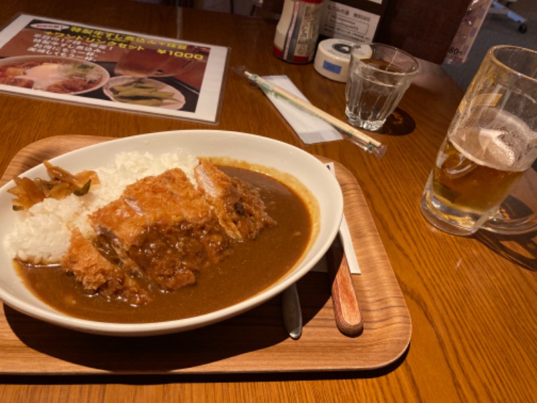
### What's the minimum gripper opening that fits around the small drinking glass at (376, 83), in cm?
6.4 centimetres.

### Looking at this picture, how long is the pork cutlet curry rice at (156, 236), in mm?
220 millimetres.

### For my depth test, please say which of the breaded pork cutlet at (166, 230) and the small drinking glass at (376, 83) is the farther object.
The small drinking glass.

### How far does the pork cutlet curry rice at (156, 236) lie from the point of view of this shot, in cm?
41.5 centimetres.

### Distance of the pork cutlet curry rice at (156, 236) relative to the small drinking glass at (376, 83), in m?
0.313 metres.

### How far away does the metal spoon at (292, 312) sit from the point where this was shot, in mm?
410 millimetres.

